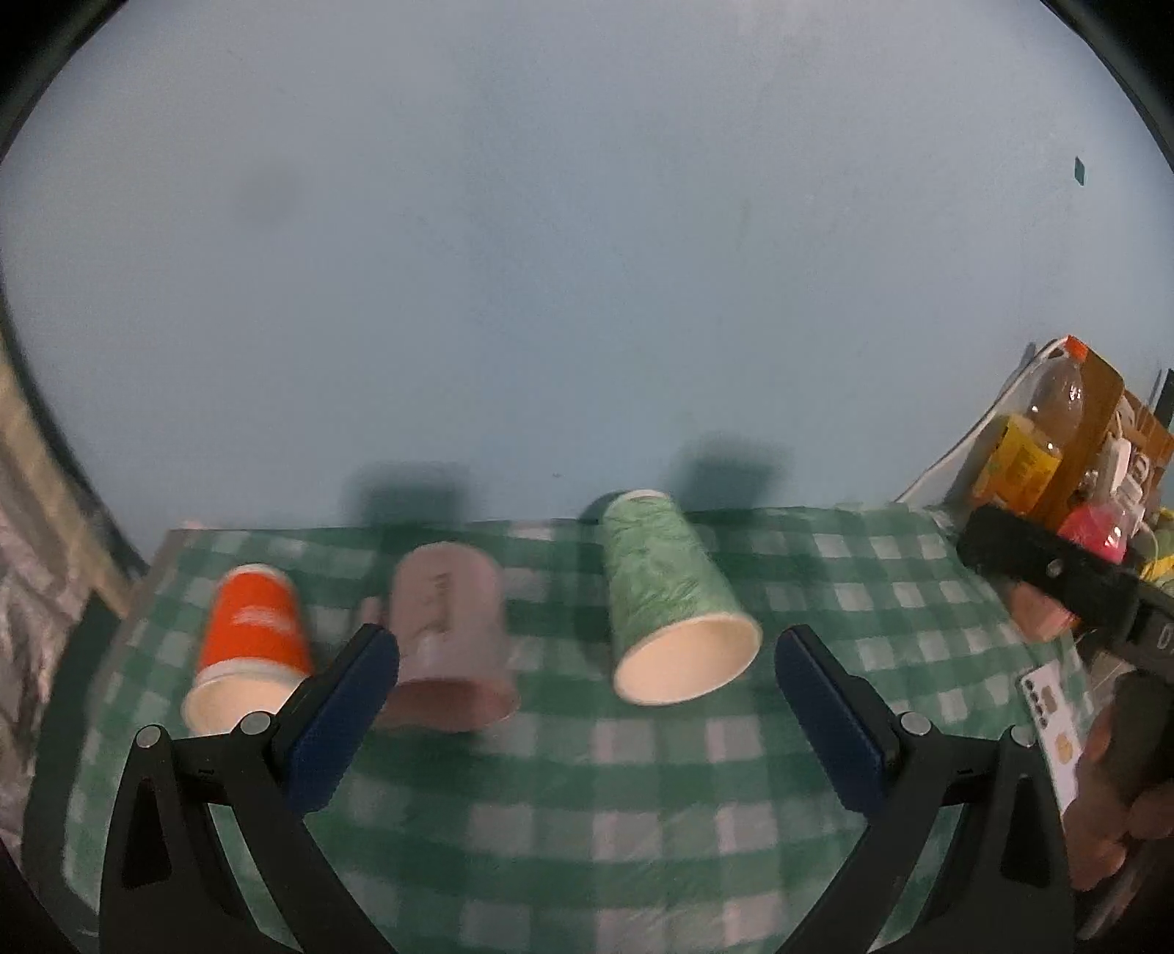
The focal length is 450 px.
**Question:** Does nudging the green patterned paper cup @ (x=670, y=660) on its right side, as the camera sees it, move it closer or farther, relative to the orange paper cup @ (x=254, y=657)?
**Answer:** Closer.

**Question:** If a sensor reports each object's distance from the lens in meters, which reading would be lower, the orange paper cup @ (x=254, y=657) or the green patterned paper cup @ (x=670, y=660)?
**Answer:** The orange paper cup.

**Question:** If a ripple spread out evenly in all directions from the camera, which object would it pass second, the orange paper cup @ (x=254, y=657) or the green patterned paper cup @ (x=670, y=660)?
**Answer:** The green patterned paper cup.

